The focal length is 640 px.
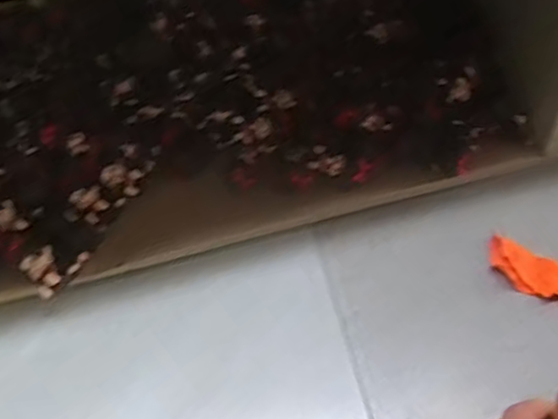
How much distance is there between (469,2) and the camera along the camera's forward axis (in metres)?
0.495

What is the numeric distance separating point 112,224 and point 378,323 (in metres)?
0.190

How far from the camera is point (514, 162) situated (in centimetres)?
46.8

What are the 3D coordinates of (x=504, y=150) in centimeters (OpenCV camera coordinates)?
(17.2, -4.5, 47.4)

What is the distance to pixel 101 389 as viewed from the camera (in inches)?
15.47

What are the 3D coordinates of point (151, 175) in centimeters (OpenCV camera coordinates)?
(-8.7, -2.3, 46.9)

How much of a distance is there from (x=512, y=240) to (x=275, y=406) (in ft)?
0.653

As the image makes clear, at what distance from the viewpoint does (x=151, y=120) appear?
0.495 metres

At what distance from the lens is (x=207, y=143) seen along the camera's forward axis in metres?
0.485

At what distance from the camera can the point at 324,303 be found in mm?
419

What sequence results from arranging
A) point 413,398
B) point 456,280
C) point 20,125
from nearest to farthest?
point 413,398 < point 456,280 < point 20,125

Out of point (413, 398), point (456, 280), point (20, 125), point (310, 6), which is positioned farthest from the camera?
point (310, 6)

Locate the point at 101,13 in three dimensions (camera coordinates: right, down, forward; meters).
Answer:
(-0.144, -0.161, 0.571)

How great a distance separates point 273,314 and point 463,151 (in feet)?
0.585

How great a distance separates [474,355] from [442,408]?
4.3 centimetres

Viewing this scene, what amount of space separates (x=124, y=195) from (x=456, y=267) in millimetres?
234

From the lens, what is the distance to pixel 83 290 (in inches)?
16.92

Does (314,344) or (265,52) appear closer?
(314,344)

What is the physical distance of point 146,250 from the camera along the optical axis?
17.44 inches

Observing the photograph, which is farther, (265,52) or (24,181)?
(265,52)

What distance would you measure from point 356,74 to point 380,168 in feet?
0.289

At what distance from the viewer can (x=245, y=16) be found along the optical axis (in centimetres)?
55.0
